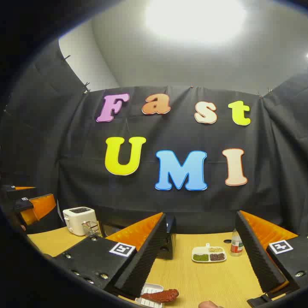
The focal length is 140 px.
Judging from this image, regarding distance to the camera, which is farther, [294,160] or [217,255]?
[294,160]

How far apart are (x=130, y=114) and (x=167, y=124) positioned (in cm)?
32.5

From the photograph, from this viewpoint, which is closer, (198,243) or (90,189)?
(198,243)

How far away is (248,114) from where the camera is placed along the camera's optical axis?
913 mm

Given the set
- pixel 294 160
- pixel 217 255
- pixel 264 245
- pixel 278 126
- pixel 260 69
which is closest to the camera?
pixel 264 245

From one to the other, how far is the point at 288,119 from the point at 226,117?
1.662 feet

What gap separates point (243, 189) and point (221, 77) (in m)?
2.22

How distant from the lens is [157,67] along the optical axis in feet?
6.87

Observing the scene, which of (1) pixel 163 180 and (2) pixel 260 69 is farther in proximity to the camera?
(2) pixel 260 69

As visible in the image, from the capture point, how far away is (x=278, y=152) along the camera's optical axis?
666mm

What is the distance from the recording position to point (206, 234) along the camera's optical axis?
0.67m

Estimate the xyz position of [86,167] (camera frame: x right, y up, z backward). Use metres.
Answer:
(-0.568, -0.110, -1.024)

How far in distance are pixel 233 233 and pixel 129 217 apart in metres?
0.67

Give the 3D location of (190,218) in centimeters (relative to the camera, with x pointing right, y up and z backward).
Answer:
(19.9, -46.3, -75.5)

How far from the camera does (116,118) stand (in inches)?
43.12

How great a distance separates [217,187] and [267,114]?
0.87m

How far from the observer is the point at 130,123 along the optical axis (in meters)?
1.06

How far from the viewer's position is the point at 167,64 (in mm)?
1962

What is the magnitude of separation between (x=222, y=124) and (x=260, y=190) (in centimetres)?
61.8

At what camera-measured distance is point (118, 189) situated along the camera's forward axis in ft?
3.05

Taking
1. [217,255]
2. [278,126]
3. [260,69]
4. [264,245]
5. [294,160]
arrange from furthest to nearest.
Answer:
[260,69], [278,126], [294,160], [217,255], [264,245]

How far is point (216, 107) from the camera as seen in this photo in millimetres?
987

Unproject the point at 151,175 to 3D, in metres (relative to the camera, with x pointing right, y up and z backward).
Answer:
(-0.022, -0.160, -0.906)
